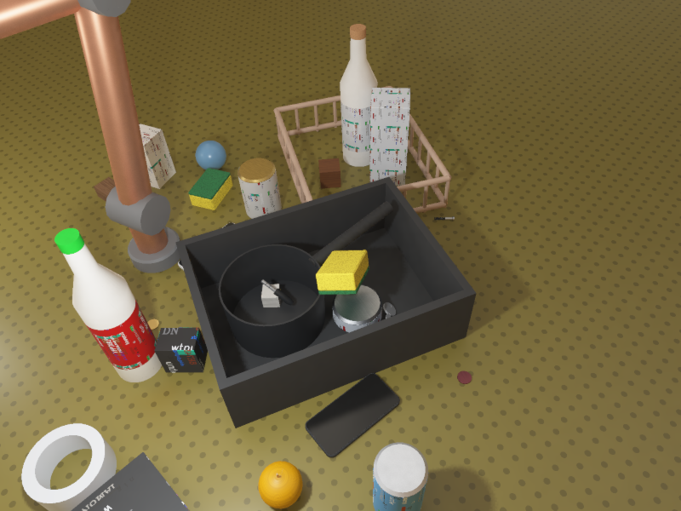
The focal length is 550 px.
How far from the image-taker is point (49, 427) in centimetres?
84.6

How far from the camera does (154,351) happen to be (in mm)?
852

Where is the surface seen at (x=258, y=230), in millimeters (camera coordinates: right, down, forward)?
(-144, -44, 969)

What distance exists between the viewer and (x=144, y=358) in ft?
2.82

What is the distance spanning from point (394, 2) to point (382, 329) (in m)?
1.34

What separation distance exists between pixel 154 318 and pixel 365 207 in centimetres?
43.1

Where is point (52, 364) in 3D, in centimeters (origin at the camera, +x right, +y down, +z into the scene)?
(-48.1, 18.1, 92.1)

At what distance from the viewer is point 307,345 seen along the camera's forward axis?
3.013 ft

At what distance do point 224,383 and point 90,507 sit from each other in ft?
0.78

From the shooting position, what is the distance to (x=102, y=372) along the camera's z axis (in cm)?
90.7

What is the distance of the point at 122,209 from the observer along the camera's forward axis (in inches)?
37.49

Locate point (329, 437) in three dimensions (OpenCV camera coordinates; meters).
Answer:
(-0.016, 0.267, 0.810)

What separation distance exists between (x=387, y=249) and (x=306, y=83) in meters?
0.64

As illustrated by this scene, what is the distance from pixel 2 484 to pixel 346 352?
52.6 centimetres

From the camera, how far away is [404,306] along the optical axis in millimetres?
970

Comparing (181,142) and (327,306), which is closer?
(327,306)

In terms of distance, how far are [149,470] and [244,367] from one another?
20.8 cm

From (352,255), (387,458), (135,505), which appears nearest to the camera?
(387,458)

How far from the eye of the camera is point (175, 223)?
113.5 centimetres

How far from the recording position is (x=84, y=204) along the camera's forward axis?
1183mm

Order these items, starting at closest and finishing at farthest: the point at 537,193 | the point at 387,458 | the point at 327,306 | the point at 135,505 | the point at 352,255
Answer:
the point at 387,458 < the point at 135,505 < the point at 352,255 < the point at 327,306 < the point at 537,193

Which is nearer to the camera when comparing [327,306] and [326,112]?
[327,306]

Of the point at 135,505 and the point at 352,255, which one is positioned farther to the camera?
the point at 352,255
